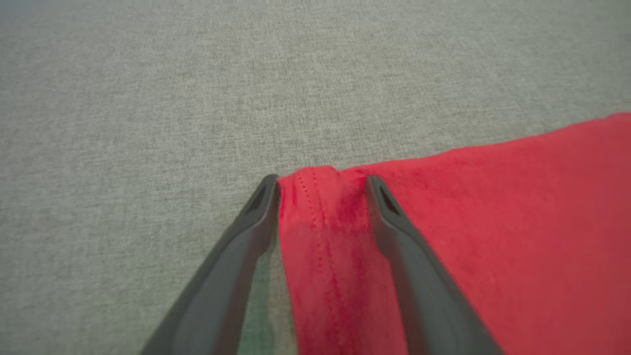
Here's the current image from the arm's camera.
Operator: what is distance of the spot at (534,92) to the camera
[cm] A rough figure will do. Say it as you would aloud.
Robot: Thirteen centimetres
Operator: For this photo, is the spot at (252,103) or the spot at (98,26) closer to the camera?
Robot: The spot at (252,103)
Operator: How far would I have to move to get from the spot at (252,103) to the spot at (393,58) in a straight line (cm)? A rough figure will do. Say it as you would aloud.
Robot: Eight centimetres
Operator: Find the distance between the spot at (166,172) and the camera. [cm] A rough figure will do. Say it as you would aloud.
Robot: Ten centimetres
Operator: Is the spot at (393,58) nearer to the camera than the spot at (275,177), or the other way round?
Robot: The spot at (275,177)
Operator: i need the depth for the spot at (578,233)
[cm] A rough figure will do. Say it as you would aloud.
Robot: Ten centimetres
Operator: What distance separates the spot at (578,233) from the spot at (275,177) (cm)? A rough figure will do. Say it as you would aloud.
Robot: Thirteen centimetres
